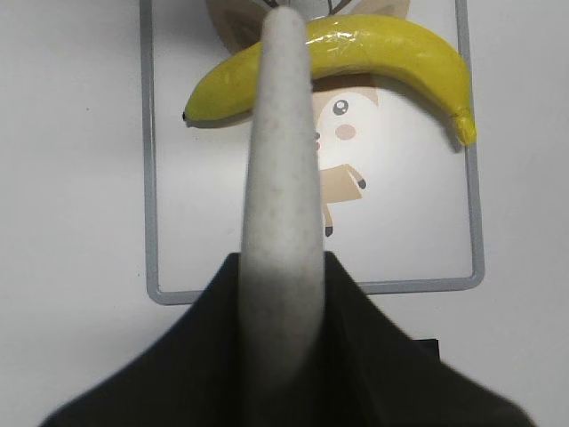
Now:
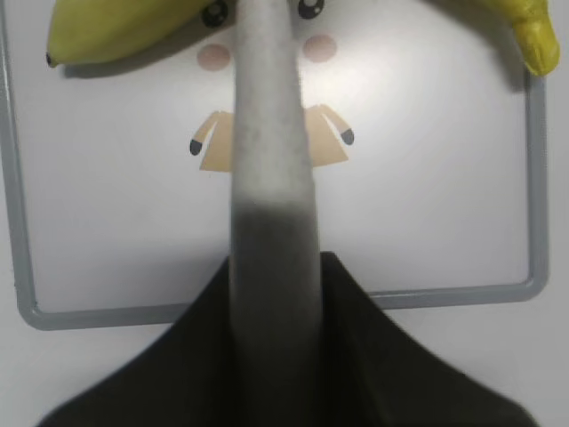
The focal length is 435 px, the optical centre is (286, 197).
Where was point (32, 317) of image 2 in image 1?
[156, 295]
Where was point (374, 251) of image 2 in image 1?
[378, 255]
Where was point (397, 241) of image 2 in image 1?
[392, 249]
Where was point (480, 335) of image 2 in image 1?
[444, 312]
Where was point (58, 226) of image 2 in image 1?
[177, 235]
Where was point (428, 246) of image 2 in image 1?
[410, 253]
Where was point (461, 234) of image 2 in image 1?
[431, 245]
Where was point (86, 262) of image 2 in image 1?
[194, 259]
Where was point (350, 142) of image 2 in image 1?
[363, 187]
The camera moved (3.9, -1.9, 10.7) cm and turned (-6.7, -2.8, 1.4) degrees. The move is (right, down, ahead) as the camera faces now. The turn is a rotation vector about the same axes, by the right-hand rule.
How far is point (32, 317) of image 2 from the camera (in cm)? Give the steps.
Same point in image 1: (156, 295)
Lens distortion: small
Without the rotation = (156, 295) rotated by (6.7, 2.8, -1.4) degrees = (183, 245)
Shift in x = 183 − 32 = 151 px
Pixels from centre = 183 − 286 = -103 px
Depth = (focal length × move right − pixels from centre × move ahead) / shift = (435 × 3.9 − (-103) × 10.7) / 151 = (1696.5 − (-1102.1)) / 151 = 2798.6 / 151 = 18.5 cm
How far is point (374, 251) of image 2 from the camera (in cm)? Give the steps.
Same point in image 1: (378, 255)
Lens distortion: small
Without the rotation = (378, 255) rotated by (6.7, 2.8, -1.4) degrees = (400, 202)
Shift in y = 202 − 251 = -49 px
Pixels from centre = 202 − 197 = 5 px
Depth = (focal length × move down − pixels from centre × move ahead) / shift = (435 × (-1.9) − 5 × 10.7) / (-49) = (-826.5 − 53.5) / (-49) = -880 / (-49) = 18.0 cm
